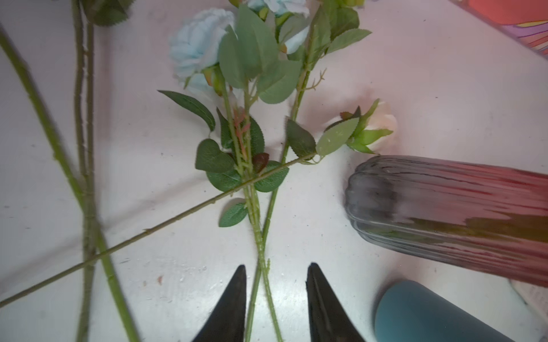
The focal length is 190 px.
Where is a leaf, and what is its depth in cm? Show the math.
Pixel: (337, 134)
Opposite edges: (317, 151), (358, 119)
Apparent size = √((358 - 317)² + (151 - 119)²) = 52 px
Real size ≈ 4.8 cm
Depth = focal length · real size / apparent size = 190 · 4.8 / 52 = 17.5 cm
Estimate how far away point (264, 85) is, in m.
0.159
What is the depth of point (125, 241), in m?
0.168
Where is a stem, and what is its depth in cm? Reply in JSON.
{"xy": [124, 244], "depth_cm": 16.7}
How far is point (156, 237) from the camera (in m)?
0.178
